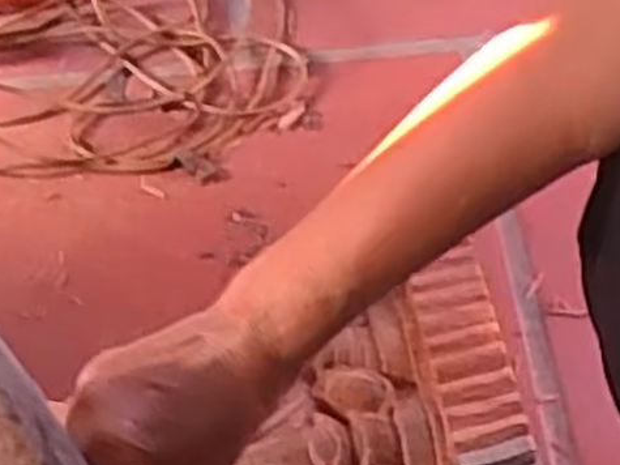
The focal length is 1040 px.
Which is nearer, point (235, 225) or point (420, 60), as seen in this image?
point (235, 225)

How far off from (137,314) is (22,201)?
17.0cm

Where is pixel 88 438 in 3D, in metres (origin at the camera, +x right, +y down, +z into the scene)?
(-0.088, 0.082, 0.409)

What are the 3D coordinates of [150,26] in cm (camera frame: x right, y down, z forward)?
(-16.7, -21.5, 110.4)

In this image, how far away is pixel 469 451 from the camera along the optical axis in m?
0.53

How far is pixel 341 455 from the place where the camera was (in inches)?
21.21

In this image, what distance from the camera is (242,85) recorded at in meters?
1.03

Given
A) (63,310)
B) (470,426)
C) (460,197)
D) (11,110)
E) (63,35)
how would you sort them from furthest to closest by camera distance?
(63,35)
(11,110)
(63,310)
(470,426)
(460,197)

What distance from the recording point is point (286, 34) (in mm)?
1072

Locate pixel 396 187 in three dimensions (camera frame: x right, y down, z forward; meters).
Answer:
(0.034, -0.018, 0.416)

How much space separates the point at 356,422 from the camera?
554 mm

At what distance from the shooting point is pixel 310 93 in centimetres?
102.3

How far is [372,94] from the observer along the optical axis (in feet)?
3.40

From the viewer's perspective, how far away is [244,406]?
42.4cm

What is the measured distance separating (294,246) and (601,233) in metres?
0.12

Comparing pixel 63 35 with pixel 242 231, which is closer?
pixel 242 231

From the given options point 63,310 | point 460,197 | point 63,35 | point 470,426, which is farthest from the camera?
point 63,35

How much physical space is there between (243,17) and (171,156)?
194 mm

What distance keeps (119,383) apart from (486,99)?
184 millimetres

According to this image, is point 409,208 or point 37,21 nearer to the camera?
point 409,208

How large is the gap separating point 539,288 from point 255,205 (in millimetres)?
258

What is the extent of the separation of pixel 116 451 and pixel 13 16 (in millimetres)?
792

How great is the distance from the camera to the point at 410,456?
0.54 metres
